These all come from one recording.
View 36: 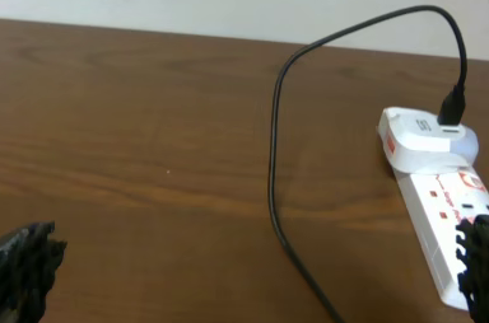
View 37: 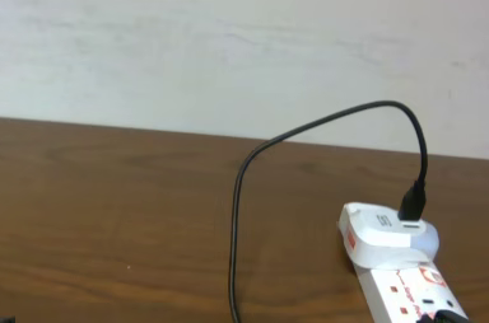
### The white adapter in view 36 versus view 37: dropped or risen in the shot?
Risen

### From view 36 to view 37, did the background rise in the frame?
No

